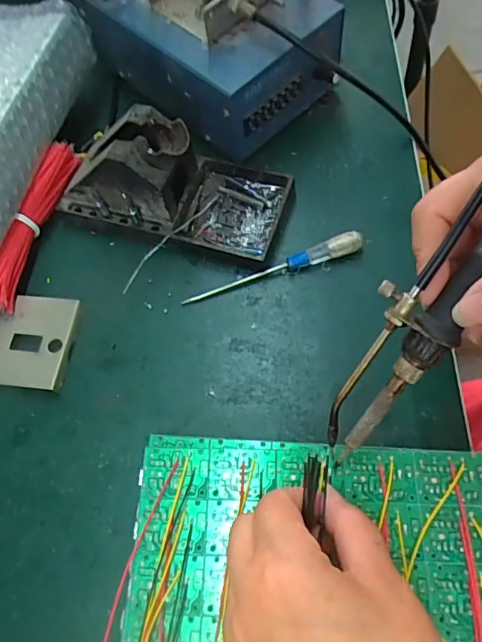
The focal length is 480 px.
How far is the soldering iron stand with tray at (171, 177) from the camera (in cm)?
32.9
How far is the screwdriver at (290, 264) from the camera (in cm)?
32.4
